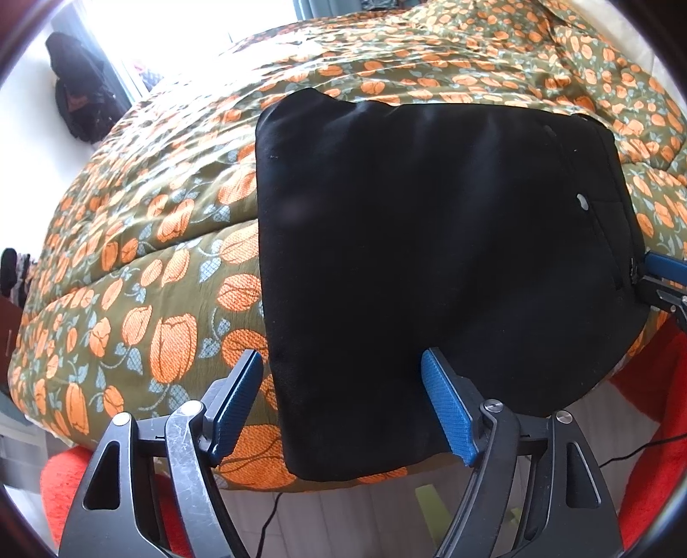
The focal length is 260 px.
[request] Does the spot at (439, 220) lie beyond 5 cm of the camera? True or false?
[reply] true
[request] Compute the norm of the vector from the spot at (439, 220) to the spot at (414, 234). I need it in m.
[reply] It's about 0.016 m.
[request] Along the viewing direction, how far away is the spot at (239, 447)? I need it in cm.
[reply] Looks like 12.4 cm.
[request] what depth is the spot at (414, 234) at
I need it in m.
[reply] The spot at (414, 234) sits about 0.129 m away.
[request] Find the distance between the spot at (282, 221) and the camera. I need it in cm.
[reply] Roughly 13.5 cm from the viewpoint.
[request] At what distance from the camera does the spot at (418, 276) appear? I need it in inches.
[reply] Estimated at 4.8 in.
